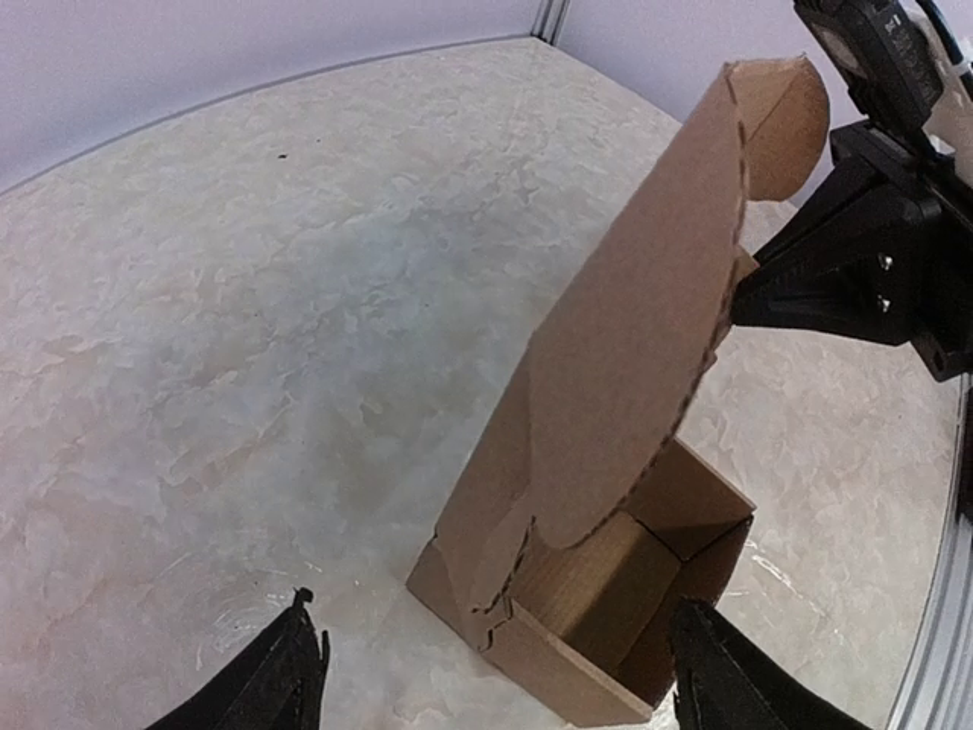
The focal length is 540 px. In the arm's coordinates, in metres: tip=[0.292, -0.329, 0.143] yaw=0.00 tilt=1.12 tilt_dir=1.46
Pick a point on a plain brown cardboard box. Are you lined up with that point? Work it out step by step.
Plain brown cardboard box: pixel (586, 607)
Where the gripper would land, going straight down: (423, 679)
Gap right in the image ≈ 0.074 m
Gap up in the image ≈ 0.033 m
Image right, in the arm's axes = (cos(yaw), sin(yaw)) = (cos(0.00), sin(0.00)) = (1.000, 0.000)
Image up, in the arm's axes = (-sin(yaw), cos(yaw)) = (0.000, 1.000)
Move = gap right × image right + gap up × image up = 0.074 × (1.000, 0.000) + 0.033 × (0.000, 1.000) = (0.074, 0.033) m
Target = tip + move = (0.292, -0.329) + (0.074, 0.033) = (0.366, -0.296) m
Length of the move = √(0.074² + 0.033²) = 0.081 m
Lined up (within 0.02 m)? 0.081 ≥ 0.02, so no
